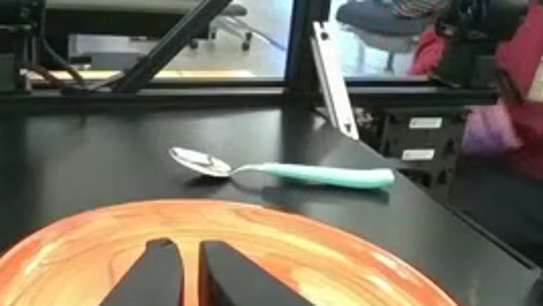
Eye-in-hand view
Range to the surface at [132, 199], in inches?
21.3 in or so.
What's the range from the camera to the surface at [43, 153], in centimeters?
Roughly 61.2 cm.
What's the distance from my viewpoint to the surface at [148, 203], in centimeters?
45.5 cm from the camera.
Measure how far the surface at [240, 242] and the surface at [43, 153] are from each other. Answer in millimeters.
About 263 mm, straight-line.
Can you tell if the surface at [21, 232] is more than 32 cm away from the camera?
Yes.
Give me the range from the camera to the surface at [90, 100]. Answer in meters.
0.758 m or so.
